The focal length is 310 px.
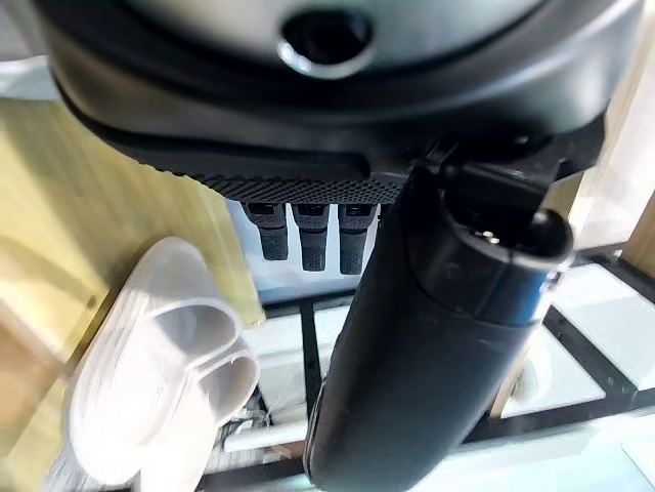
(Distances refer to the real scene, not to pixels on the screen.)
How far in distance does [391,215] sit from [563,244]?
3.0cm

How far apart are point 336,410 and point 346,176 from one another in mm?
57

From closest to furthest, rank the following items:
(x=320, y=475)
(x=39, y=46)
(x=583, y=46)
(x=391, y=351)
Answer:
(x=583, y=46) → (x=391, y=351) → (x=320, y=475) → (x=39, y=46)

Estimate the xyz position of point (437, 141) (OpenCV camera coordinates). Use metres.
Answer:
(0.017, -0.021, 0.055)

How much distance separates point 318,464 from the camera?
89 mm

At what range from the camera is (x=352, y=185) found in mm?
79

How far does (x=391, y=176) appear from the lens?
6.4 centimetres

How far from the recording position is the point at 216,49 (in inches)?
1.77

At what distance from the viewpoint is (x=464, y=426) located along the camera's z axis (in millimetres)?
70

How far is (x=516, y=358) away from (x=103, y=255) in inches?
11.74

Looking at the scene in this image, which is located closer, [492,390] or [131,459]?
[492,390]

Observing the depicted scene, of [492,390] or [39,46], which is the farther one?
[39,46]

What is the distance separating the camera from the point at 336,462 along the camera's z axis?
0.274 ft

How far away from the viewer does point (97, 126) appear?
57mm

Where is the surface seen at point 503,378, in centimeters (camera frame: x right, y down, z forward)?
(3.3, 2.5, 6.4)

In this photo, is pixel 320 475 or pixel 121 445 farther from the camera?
pixel 121 445

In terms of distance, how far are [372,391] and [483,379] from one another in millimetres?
24

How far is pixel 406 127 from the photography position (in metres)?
0.053

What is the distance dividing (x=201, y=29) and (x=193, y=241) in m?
0.364

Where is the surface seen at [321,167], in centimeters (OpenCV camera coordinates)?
(-0.4, -1.8, 6.1)

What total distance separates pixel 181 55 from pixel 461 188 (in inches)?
1.92

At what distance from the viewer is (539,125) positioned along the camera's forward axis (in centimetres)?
5.1

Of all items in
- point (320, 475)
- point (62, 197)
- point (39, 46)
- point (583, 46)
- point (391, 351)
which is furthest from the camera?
point (62, 197)
